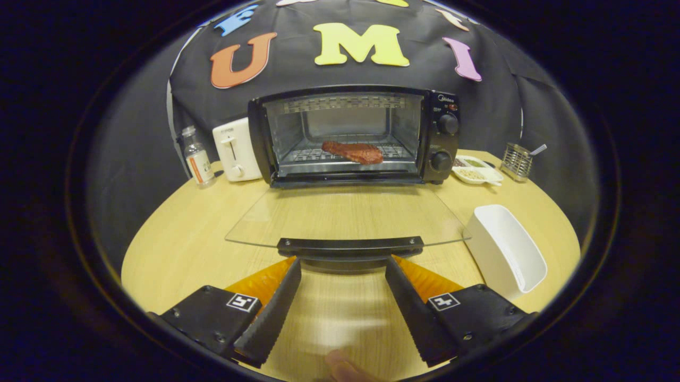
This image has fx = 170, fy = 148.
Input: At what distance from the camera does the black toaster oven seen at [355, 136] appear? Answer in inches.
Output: 17.9 inches
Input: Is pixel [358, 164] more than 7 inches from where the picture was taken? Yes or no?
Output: yes
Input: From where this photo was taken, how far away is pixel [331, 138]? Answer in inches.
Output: 17.8 inches
